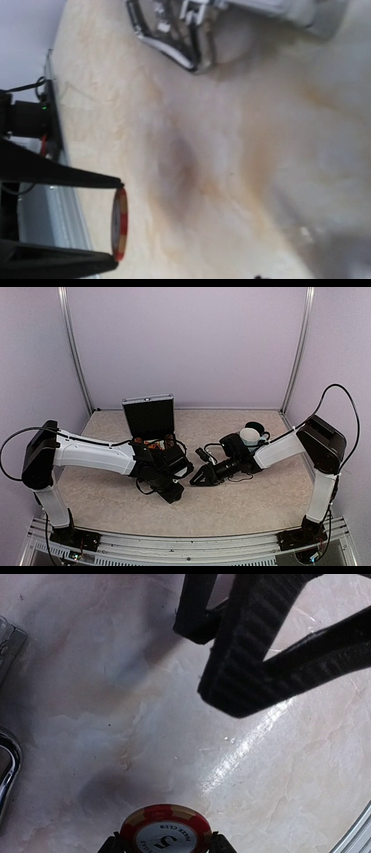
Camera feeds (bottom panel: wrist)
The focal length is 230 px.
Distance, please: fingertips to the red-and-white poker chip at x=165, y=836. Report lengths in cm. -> I'd put it at 1.0 centimeters.
